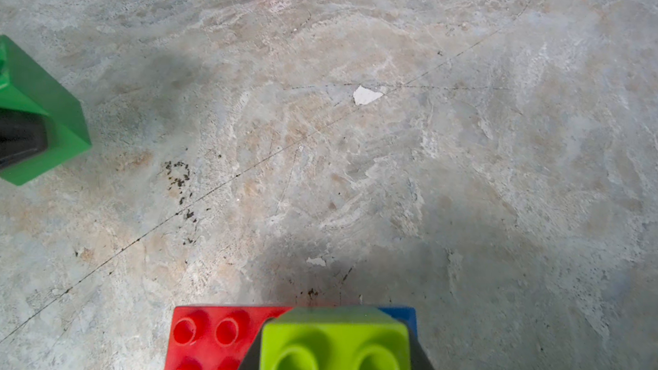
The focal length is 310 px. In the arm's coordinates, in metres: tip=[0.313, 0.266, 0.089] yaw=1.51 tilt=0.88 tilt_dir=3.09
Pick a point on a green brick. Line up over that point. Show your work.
Green brick: pixel (334, 354)
Where the gripper would land: (330, 335)
Offset right in the picture ≈ 0.001 m
Offset up in the picture ≈ 0.000 m
Picture right, in the arm's axes = (cos(yaw), sin(yaw)) = (cos(1.51), sin(1.51)) = (0.061, 0.998)
Picture up, in the arm's axes = (-sin(yaw), cos(yaw)) = (-0.998, 0.061)
Move = offset right * picture right + offset up * picture up = 0.001 * (0.061, 0.998) + 0.000 * (-0.998, 0.061) = (0.000, 0.001) m
Goal = tip + move = (0.313, 0.266) + (0.000, 0.001) = (0.313, 0.267) m
Length of the move = sqrt(0.000^2 + 0.001^2) = 0.001 m
Lined up already (within 0.02 m)? 0.001 < 0.02, so yes
